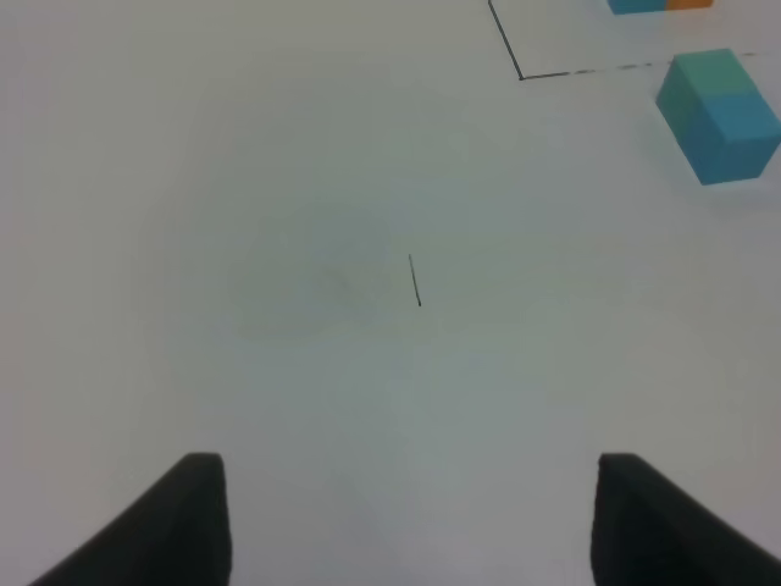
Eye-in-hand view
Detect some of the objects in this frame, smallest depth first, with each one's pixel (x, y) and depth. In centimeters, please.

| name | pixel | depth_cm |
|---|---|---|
| teal rectangular block | [734, 137] | 41.7 |
| blue and orange block | [715, 112] | 42.8 |

